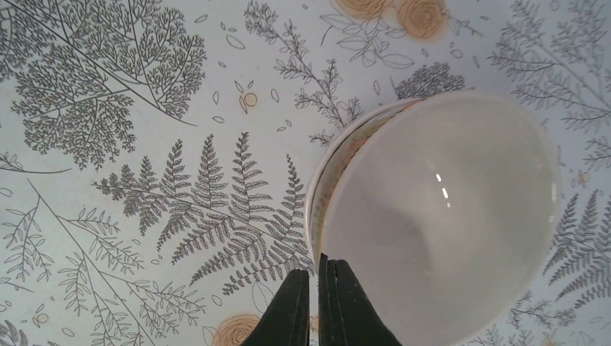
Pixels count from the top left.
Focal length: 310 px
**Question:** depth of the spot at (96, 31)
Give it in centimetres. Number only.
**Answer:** 15.9

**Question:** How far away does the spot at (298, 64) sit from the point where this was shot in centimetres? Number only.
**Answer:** 18.0

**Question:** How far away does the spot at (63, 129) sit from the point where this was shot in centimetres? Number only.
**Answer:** 16.5

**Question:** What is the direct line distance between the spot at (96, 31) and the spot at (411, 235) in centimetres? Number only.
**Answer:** 20.3

